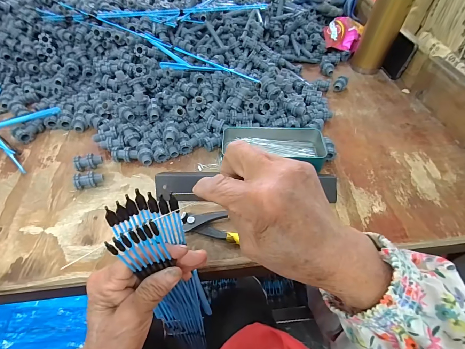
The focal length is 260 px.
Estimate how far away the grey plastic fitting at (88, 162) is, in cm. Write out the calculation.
Endpoints: (74, 165), (102, 158)
Physical size ≈ 4.5 cm
Apparent size = √((102 - 74)² + (165 - 158)²) = 29 px
Distance from the camera = focal length · physical size / apparent size = 260 · 4.5 / 29 = 40.3 cm
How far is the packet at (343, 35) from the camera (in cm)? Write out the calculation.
Endpoints: (323, 31), (363, 31)
Physical size ≈ 9.3 cm
Apparent size = 363 - 323 = 40 px
Distance from the camera = focal length · physical size / apparent size = 260 · 9.3 / 40 = 60.5 cm
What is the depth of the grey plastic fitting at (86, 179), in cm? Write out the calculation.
Endpoints: (73, 182), (103, 177)
Physical size ≈ 4.4 cm
Apparent size = √((103 - 73)² + (182 - 177)²) = 30 px
Distance from the camera = focal length · physical size / apparent size = 260 · 4.4 / 30 = 38.1 cm
